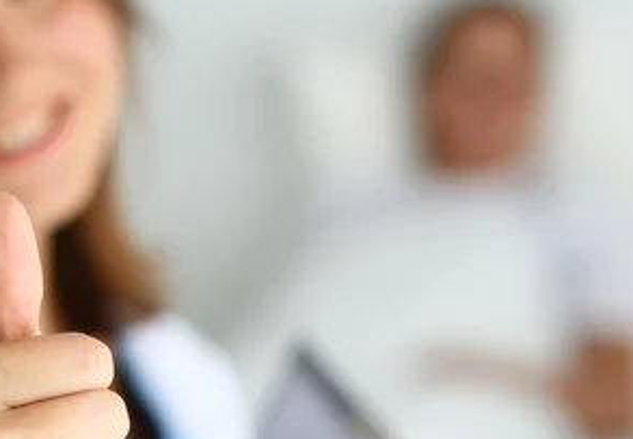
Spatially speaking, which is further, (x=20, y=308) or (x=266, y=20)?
(x=266, y=20)

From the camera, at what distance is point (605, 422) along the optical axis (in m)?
1.44

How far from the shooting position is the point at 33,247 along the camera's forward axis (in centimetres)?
36

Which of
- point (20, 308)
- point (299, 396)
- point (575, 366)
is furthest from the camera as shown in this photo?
point (575, 366)

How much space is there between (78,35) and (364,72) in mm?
1150

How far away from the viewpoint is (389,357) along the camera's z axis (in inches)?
54.8

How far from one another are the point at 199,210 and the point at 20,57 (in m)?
1.23

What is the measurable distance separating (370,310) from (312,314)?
7 cm

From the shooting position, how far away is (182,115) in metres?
1.78

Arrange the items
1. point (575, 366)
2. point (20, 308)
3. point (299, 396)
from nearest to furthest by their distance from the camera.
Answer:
point (20, 308) < point (299, 396) < point (575, 366)

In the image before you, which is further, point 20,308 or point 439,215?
point 439,215

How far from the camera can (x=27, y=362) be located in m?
0.34

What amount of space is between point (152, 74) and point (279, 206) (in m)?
0.28

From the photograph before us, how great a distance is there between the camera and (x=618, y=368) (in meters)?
1.50

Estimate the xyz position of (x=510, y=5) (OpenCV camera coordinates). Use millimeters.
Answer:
(286, -314, 1745)

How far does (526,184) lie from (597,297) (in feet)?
0.70

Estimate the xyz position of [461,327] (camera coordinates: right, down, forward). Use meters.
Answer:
(0.18, 0.13, 1.44)

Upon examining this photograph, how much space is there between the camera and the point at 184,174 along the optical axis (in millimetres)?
1794

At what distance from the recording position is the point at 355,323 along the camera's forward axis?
143 centimetres

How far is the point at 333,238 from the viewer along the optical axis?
1.60 m

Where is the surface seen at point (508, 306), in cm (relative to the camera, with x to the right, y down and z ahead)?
(24, 11, 149)

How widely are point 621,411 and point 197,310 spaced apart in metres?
0.67

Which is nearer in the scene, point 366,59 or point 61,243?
point 61,243
